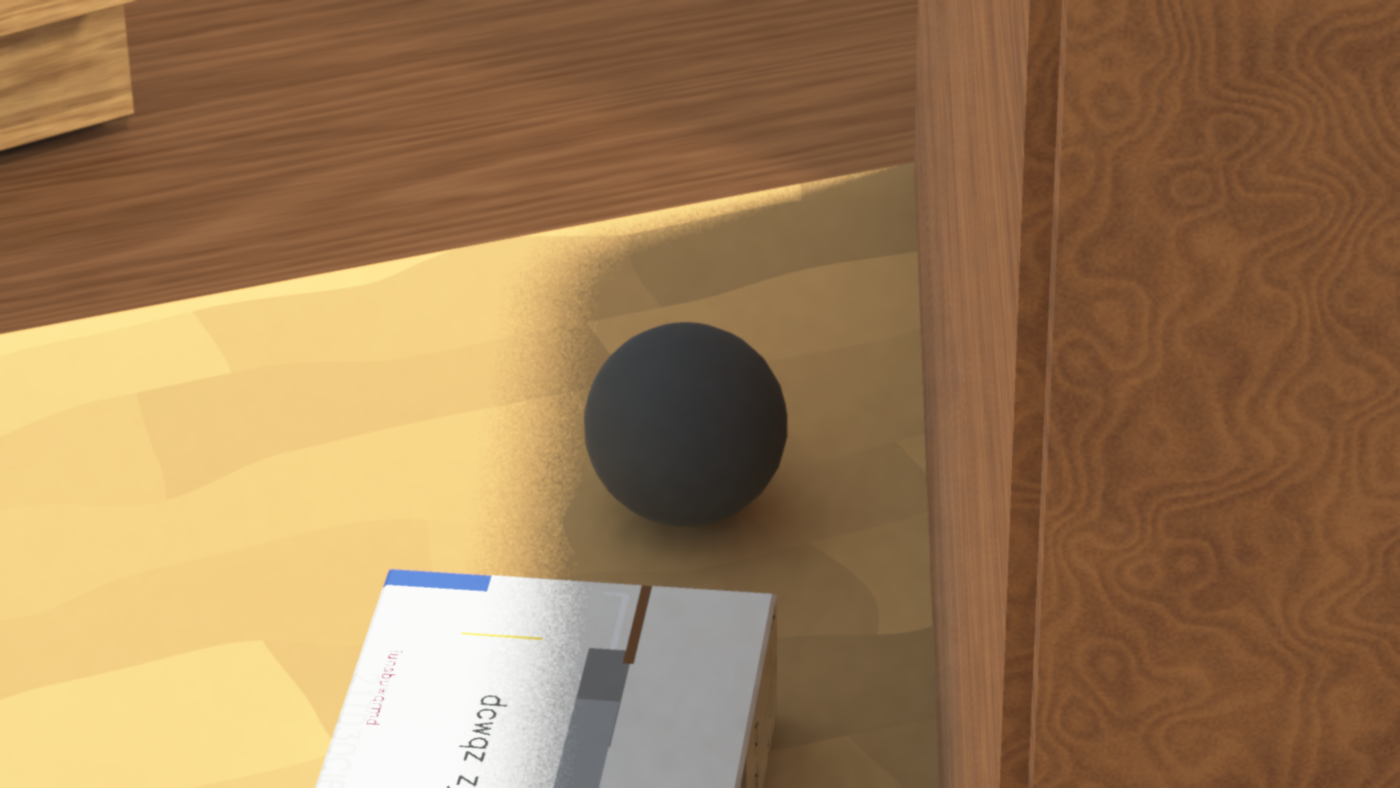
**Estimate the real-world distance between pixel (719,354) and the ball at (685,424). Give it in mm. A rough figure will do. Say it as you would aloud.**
sixteen millimetres

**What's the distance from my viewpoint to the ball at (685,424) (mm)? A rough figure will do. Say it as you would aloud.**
seven hundred sixty millimetres

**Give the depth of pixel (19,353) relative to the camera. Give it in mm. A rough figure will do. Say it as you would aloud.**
eight hundred forty-two millimetres

